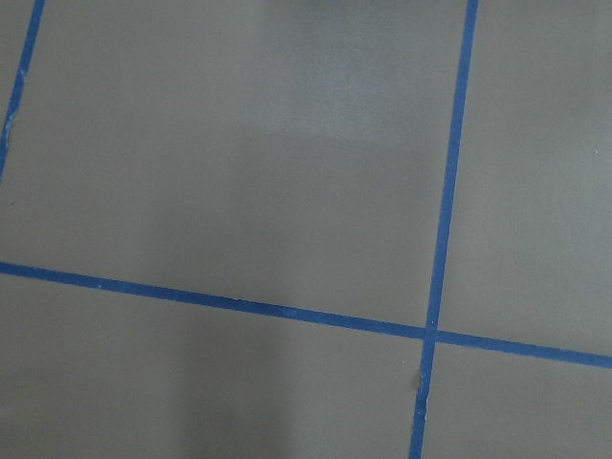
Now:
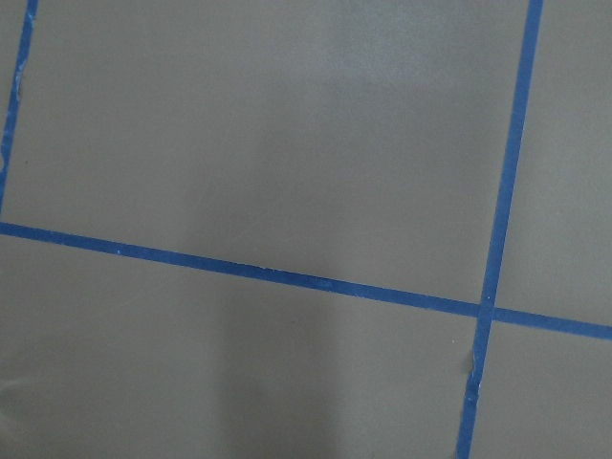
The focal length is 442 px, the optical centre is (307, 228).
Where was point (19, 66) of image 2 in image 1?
[9, 116]
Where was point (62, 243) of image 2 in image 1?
[45, 278]
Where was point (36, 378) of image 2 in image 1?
[13, 409]
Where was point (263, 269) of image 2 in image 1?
[235, 300]
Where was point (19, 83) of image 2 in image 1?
[9, 131]
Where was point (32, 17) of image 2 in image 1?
[24, 73]
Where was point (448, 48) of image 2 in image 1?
[393, 111]
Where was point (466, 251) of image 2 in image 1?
[412, 282]
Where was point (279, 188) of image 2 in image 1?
[250, 228]
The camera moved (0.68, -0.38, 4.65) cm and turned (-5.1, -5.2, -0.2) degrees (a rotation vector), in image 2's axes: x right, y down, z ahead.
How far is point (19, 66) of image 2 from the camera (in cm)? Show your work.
Match in image 1: (9, 116)
Lens distortion: small
With the camera's turn undone = (9, 116) rotated by (5.1, 5.2, 0.2) degrees = (58, 80)
Disparity in x = 58 − 19 = 39 px
Pixels from centre = 58 − 307 = -249 px
Depth = (focal length × move right − pixels from centre × move ahead) ÷ disparity = (442 × 0.68 − (-249) × 4.65) ÷ 39 = (300.56 − (-1157.85)) ÷ 39 = 1458.41 ÷ 39 = 37.4 cm
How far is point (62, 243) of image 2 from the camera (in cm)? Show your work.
Match in image 1: (45, 278)
Lens distortion: small
With the camera's turn undone = (45, 278) rotated by (5.1, 5.2, 0.2) degrees = (98, 236)
Disparity in x = 98 − 62 = 36 px
Pixels from centre = 98 − 307 = -209 px
Depth = (focal length × move right − pixels from centre × move ahead) ÷ disparity = (442 × 0.68 − (-209) × 4.65) ÷ 36 = (300.56 − (-971.85)) ÷ 36 = 1272.41 ÷ 36 = 35.3 cm
